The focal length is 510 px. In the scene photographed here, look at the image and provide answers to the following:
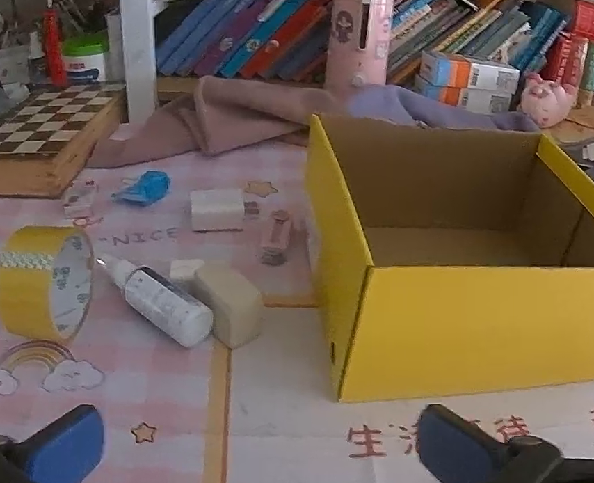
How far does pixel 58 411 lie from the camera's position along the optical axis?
0.310 meters

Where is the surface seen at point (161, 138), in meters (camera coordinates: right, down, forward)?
(-0.169, -0.132, 0.631)

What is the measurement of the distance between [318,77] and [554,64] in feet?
1.299

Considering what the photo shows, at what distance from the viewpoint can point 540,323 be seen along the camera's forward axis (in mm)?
316

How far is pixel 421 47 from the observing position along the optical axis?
0.743 meters

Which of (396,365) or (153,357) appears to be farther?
(153,357)

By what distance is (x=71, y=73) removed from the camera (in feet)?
2.391

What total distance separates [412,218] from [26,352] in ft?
1.238

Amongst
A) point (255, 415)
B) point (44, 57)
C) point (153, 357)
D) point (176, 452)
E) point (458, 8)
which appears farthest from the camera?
point (44, 57)

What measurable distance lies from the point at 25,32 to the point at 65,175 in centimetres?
44.4

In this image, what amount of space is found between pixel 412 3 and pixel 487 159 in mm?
353

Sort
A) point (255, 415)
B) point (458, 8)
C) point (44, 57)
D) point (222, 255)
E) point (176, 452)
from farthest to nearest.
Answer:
point (44, 57) → point (458, 8) → point (222, 255) → point (255, 415) → point (176, 452)

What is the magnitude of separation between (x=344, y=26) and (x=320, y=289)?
1.367 ft

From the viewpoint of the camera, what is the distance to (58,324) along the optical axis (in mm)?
371

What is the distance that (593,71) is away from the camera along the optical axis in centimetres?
76.8

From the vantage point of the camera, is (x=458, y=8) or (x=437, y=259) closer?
(x=437, y=259)

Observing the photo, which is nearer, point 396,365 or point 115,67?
point 396,365

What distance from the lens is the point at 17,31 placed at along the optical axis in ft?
2.566

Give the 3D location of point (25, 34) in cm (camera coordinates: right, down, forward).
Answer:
(-46.7, -37.7, 77.7)

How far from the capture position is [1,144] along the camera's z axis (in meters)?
0.537

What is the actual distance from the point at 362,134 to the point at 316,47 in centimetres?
34.8

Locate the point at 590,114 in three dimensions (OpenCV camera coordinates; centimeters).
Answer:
(47.1, -21.0, 72.1)

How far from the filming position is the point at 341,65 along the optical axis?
69.1cm
